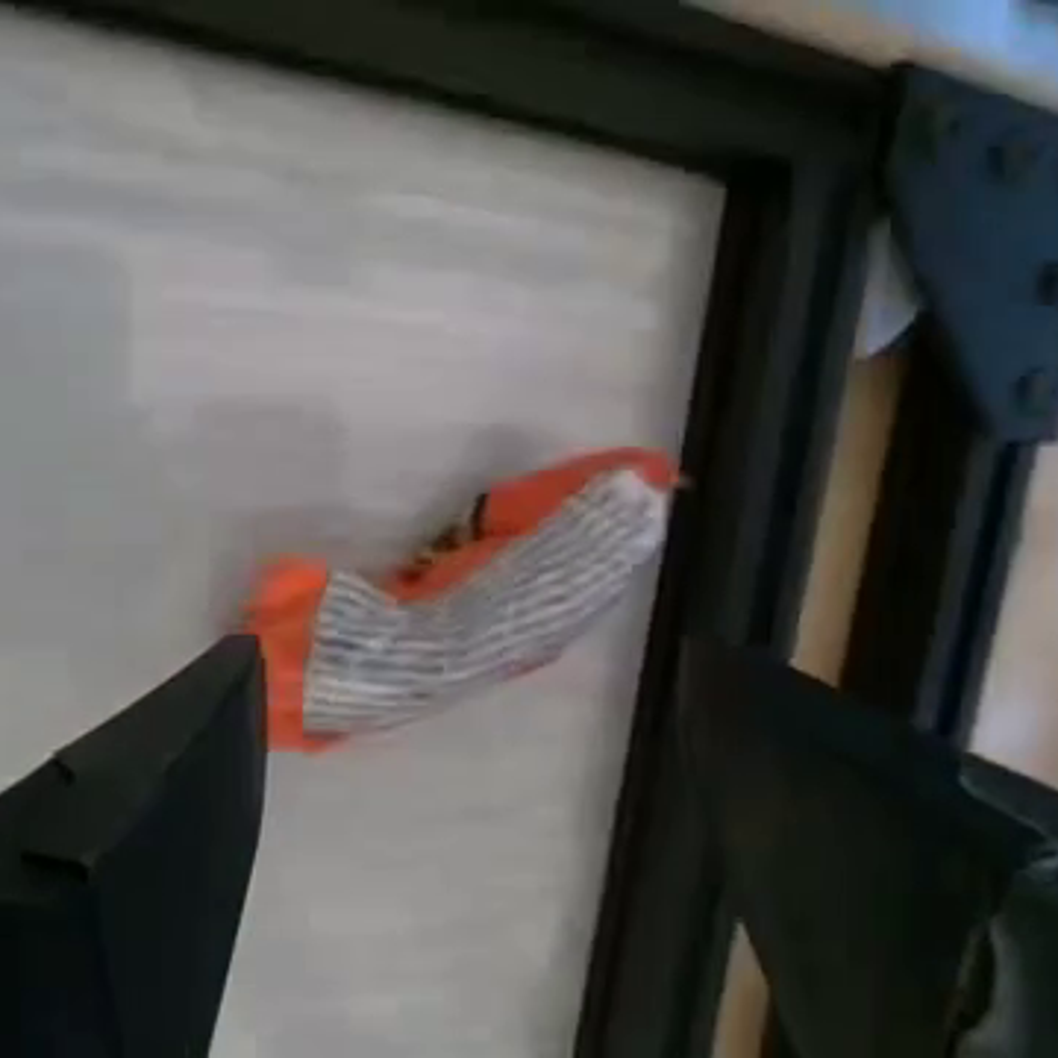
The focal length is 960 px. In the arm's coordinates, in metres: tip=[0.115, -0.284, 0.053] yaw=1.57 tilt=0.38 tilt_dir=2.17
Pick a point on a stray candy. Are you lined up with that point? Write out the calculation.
Stray candy: pixel (459, 601)
Spot straight below the gripper: (372, 605)
Offset right in the image: about 0.014 m
Offset up in the image: about 0.000 m
Image right, in the arm's axes = (cos(yaw), sin(yaw)) = (cos(1.57), sin(1.57)) = (0.001, 1.000)
Image up, in the arm's axes = (-sin(yaw), cos(yaw)) = (-1.000, 0.001)
Move = offset right * image right + offset up * image up = 0.014 * (0.001, 1.000) + 0.000 * (-1.000, 0.001) = (0.000, 0.014) m
Goal = tip + move = (0.115, -0.284) + (0.000, 0.014) = (0.115, -0.270) m
Distance to move = sqrt(0.000^2 + 0.014^2) = 0.014 m
Lined up (within 0.02 m)? 0.014 < 0.02, so yes
